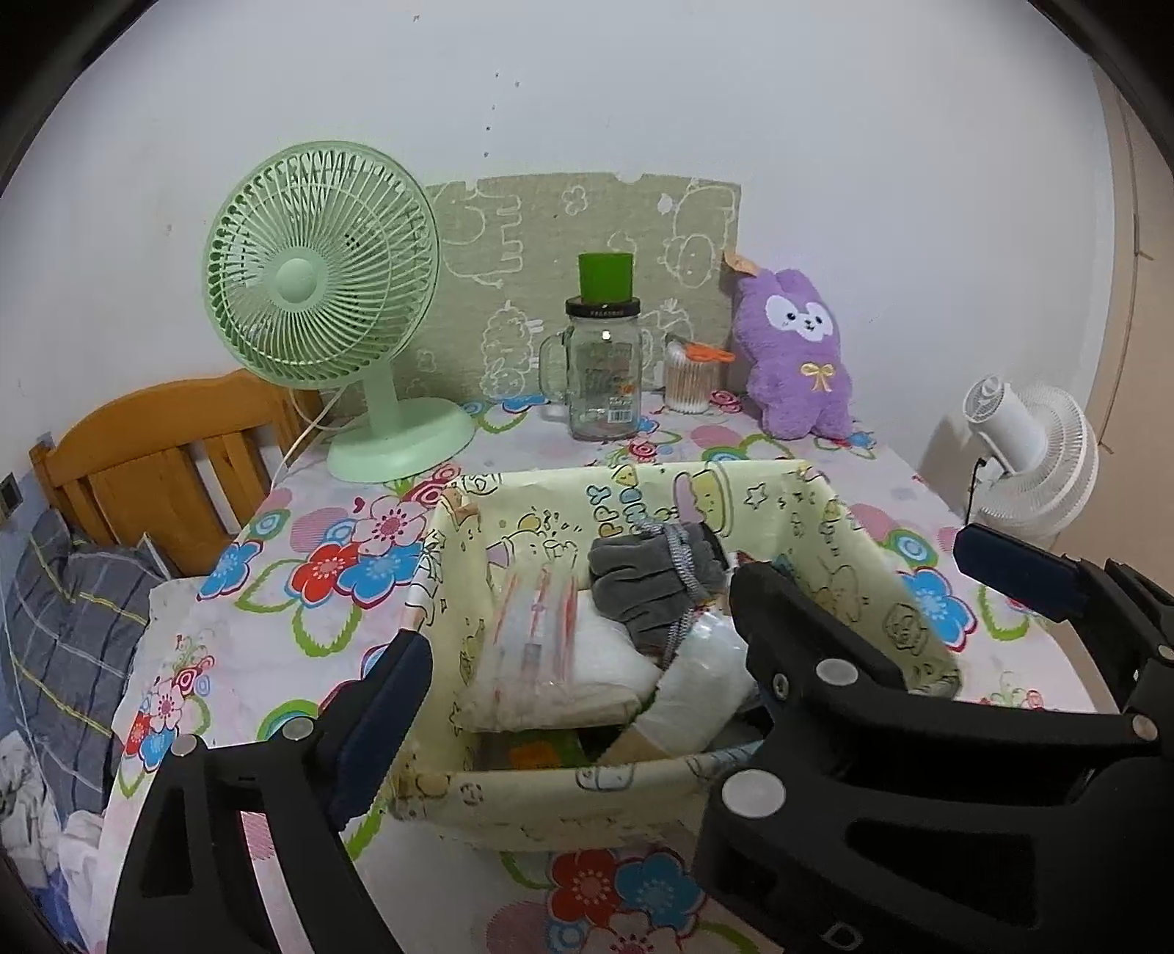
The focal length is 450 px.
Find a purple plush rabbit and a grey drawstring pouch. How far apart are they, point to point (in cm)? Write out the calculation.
Purple plush rabbit: pixel (800, 353), depth ≈ 43.6 cm
Grey drawstring pouch: pixel (646, 580), depth ≈ 19.6 cm
Offset in the image plane ≈ 28.9 cm
Depth offset = 43.6 − 19.6 = 24.0 cm
Total distance = √(offset in the image plane² + depth offset²) = √(28.9² + 24.0²) = 37.6 cm
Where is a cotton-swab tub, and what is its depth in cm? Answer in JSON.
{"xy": [690, 382], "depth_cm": 49.4}
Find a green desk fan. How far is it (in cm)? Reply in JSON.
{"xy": [323, 294], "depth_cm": 26.5}
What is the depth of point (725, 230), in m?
0.461
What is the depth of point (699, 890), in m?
0.139
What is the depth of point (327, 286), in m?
0.262
